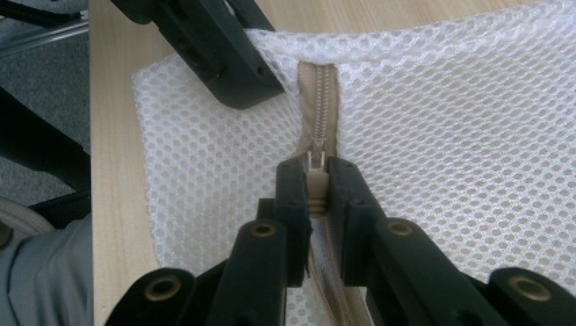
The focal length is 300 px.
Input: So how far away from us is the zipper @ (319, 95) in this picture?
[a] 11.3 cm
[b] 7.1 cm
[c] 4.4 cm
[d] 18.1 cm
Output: [a] 11.3 cm
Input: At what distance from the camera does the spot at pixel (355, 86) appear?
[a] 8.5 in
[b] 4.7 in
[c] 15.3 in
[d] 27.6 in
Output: [b] 4.7 in
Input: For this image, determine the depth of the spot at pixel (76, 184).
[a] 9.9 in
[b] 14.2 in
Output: [b] 14.2 in
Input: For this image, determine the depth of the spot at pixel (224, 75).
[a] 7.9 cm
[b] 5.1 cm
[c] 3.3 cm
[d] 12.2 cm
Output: [d] 12.2 cm
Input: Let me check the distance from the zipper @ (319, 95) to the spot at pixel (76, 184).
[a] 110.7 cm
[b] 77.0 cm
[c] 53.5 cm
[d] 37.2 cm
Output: [d] 37.2 cm
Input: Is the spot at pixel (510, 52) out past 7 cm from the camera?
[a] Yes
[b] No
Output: [a] Yes
